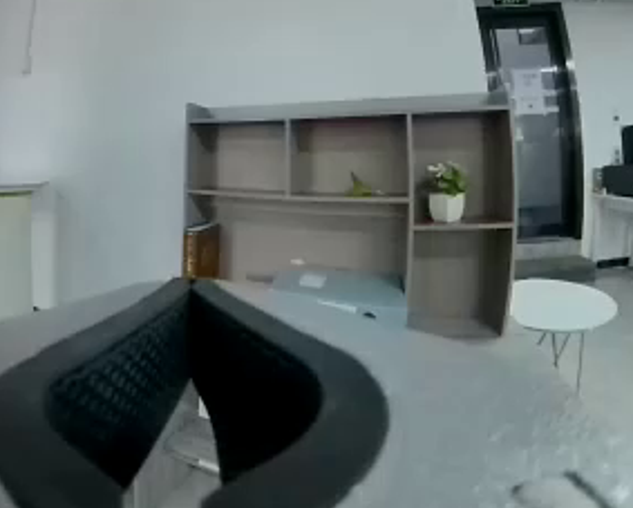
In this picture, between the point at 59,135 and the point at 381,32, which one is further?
the point at 59,135

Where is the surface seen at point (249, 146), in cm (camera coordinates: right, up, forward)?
(-19.9, 32.6, 101.4)

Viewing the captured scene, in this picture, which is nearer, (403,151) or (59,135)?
(403,151)

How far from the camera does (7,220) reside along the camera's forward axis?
2.817 ft

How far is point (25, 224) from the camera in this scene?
95.4 cm

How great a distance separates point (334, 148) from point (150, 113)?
0.671m

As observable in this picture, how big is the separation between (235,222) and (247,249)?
0.092 meters

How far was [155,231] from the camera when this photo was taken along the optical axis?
3.745 ft

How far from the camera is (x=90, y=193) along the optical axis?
115.7 centimetres

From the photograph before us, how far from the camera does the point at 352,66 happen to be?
36.15 inches

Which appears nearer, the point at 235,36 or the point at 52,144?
the point at 235,36

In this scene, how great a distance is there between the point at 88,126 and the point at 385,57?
3.818 ft

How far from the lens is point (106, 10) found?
951 mm

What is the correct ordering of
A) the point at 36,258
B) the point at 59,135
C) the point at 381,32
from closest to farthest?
1. the point at 381,32
2. the point at 59,135
3. the point at 36,258

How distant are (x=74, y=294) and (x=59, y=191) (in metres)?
0.469

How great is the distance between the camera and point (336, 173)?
100.0cm

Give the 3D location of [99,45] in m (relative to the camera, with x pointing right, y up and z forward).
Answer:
(-0.863, 0.813, 0.995)

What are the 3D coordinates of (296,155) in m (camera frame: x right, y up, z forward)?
(-0.049, 0.272, 0.951)

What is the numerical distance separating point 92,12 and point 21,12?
25.40 inches

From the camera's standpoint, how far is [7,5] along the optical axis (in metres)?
1.001

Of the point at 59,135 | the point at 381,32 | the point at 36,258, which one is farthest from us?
the point at 36,258

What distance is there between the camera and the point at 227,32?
93.0 cm

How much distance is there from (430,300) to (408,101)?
55.5 centimetres
